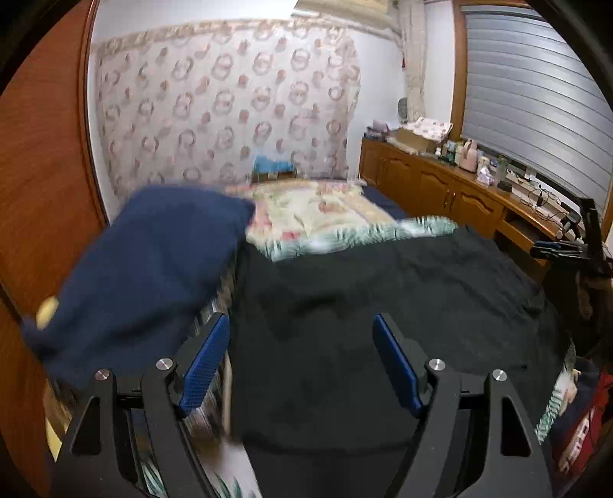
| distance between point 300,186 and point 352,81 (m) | 1.25 |
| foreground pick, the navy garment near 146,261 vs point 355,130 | navy garment near 146,261 |
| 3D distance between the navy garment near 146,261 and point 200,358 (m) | 0.13 |
